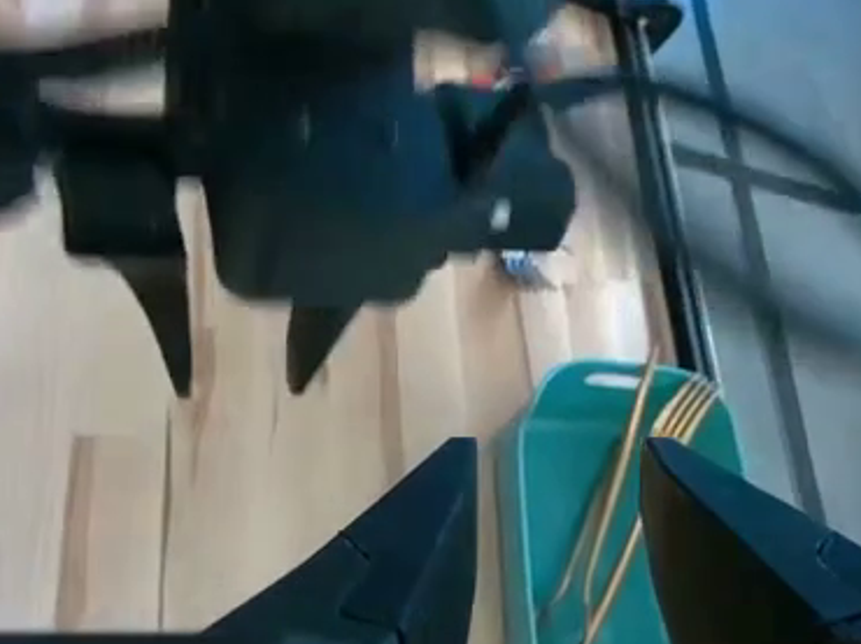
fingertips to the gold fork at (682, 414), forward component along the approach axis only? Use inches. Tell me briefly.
The gold fork at (682, 414): 13.5 inches.

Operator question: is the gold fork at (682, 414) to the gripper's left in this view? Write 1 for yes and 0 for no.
0

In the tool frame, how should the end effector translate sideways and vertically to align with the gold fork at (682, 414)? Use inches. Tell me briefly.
You'd move 4.0 inches right and 6.0 inches down.

